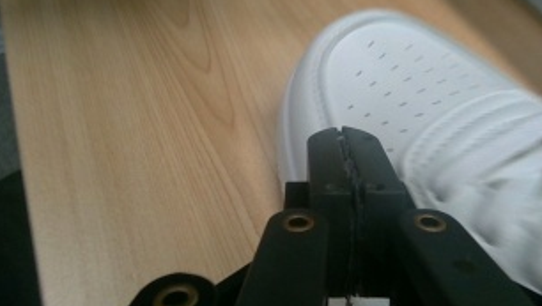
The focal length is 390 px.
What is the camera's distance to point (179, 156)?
0.632ft

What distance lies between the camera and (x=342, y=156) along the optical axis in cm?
9.3

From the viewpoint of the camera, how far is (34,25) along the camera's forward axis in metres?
0.24

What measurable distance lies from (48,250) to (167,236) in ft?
0.17

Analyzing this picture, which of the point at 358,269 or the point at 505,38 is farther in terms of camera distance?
the point at 505,38

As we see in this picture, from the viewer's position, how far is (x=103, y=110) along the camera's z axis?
0.685ft

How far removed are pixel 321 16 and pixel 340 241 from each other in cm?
18.5

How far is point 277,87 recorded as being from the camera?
0.21 metres

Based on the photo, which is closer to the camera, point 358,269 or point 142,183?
point 358,269

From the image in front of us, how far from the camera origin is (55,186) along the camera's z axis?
19.0cm

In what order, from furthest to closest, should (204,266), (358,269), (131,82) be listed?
(131,82) → (204,266) → (358,269)

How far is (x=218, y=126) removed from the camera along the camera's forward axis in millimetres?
199

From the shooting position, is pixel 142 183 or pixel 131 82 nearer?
pixel 142 183

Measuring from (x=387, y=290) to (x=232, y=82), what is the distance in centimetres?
15.7

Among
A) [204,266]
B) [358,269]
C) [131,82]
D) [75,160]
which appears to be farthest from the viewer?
[131,82]

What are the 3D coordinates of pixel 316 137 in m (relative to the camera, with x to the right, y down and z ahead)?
(0.013, -0.005, 0.109)

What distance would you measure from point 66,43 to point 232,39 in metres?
0.10

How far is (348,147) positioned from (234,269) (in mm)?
90

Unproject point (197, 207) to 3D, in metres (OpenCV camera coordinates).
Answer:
(-0.033, 0.025, 0.180)

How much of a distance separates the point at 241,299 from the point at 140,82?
18.4 cm

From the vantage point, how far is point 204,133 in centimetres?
19.8

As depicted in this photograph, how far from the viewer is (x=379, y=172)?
3.31 inches

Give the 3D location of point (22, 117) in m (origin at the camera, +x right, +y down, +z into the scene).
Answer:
(-0.128, -0.019, 0.210)
